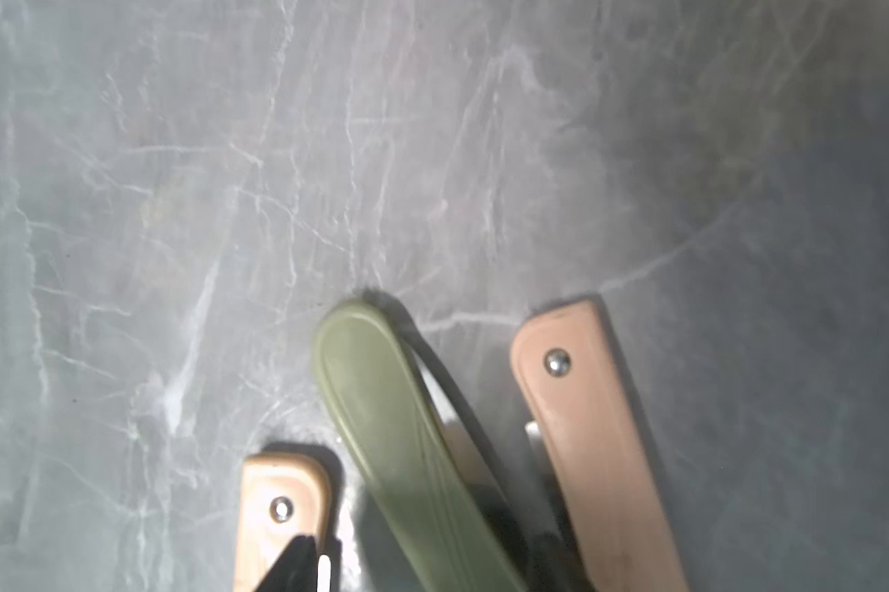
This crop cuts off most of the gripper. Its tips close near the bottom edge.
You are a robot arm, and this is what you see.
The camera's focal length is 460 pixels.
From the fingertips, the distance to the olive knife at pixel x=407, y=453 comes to 2.0cm.
